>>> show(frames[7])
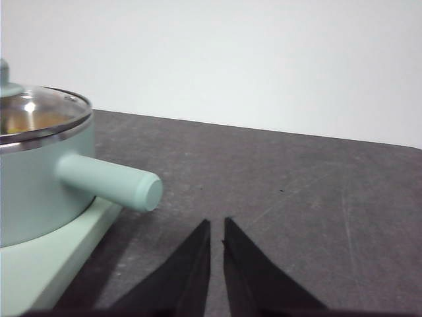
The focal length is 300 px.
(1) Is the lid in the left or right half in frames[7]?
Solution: left
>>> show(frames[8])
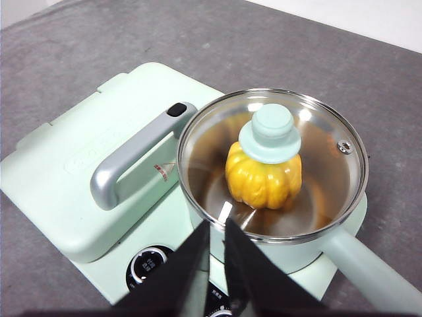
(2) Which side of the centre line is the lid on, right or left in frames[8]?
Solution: right
